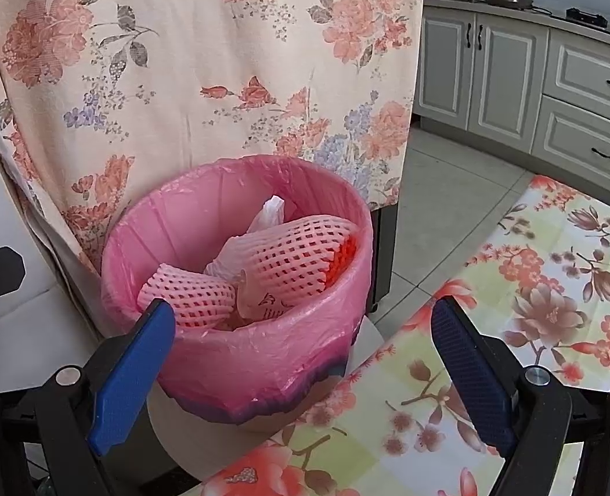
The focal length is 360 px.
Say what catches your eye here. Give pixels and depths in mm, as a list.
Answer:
- pink bag liner [244, 348]: 211 mm
- floral tablecloth [563, 348]: 247 mm

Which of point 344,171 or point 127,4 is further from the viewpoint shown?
point 344,171

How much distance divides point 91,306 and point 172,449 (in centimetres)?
19.4

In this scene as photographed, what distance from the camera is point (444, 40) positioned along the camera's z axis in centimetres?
151.4

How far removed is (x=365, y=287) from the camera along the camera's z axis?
0.927 ft

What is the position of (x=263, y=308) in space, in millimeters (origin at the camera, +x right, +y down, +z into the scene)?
(-39, 58, 335)

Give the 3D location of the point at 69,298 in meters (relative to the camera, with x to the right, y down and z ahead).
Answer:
(-0.292, 0.070, 0.374)

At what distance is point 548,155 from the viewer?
1403mm

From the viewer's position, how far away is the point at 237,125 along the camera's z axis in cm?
44.4

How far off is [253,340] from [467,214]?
1.367 metres

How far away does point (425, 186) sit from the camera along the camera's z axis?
1546 mm

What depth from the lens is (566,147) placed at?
4.275 ft

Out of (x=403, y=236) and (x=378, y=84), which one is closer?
(x=378, y=84)

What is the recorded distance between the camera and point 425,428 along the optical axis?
0.227 m

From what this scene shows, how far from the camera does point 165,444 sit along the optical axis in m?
0.356

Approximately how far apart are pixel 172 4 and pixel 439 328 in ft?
1.318

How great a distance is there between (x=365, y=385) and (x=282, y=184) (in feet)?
0.736

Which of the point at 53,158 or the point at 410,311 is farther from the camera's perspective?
the point at 410,311
